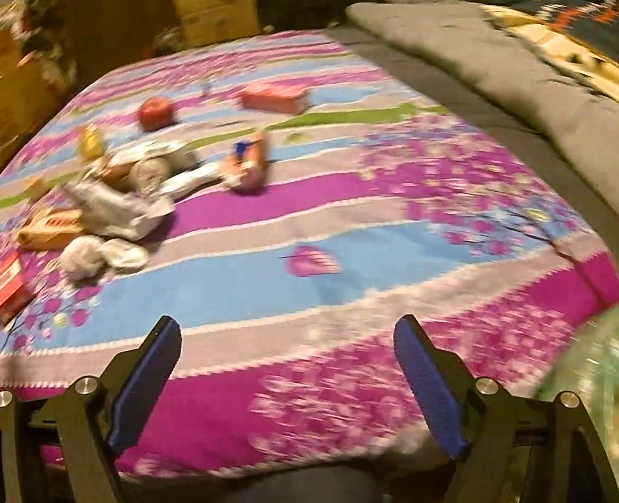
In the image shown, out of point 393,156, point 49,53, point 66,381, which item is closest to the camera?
point 66,381

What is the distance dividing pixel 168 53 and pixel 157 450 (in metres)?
1.928

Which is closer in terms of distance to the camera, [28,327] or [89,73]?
[28,327]

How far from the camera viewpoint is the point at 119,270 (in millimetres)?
281

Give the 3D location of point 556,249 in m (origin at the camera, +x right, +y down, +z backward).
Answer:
(0.270, 0.003, -0.277)

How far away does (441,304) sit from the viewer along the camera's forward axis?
10.06 inches

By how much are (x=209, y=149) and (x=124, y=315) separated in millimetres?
300

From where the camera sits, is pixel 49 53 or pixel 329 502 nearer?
pixel 329 502

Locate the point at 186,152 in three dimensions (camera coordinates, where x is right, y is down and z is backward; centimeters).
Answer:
(-16.1, -13.0, -39.1)

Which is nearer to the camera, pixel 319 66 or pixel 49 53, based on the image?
pixel 319 66

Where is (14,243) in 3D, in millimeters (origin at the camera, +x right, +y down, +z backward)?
(-435, -4, -330)

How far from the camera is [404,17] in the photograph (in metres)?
0.845

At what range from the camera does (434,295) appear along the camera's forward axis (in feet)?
0.860

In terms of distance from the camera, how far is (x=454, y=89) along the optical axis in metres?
0.609

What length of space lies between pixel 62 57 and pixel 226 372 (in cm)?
263.1

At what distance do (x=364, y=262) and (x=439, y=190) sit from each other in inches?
6.03

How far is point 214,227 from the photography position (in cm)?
32.7

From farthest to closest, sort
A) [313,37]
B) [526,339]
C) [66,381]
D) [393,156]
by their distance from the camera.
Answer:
[313,37]
[393,156]
[526,339]
[66,381]

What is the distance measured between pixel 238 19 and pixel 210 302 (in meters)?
1.731

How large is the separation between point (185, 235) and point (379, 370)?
0.228 m

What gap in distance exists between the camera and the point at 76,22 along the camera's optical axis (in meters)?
1.509

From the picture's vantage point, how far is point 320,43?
3.145 feet

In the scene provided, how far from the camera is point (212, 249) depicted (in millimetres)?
301
